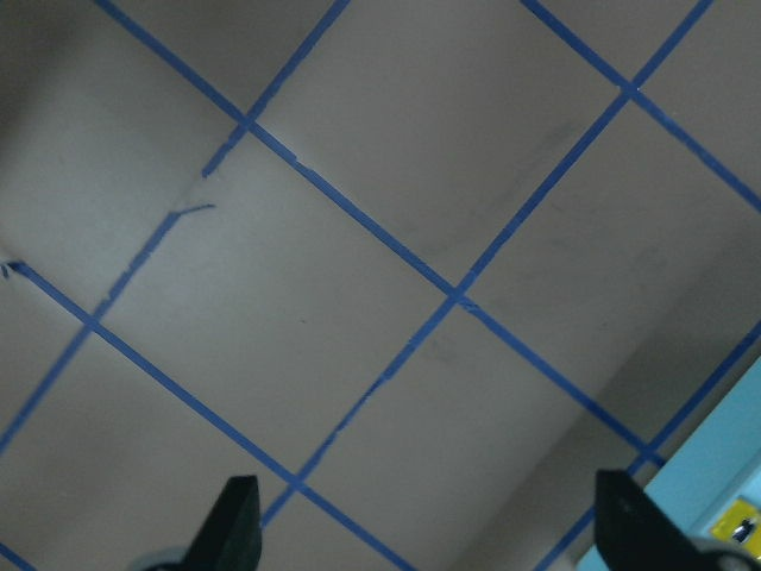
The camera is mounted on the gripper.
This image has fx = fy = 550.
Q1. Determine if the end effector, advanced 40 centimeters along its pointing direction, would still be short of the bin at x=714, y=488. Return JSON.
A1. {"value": false}

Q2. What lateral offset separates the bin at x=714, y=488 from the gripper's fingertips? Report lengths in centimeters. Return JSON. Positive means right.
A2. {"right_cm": 25.6}

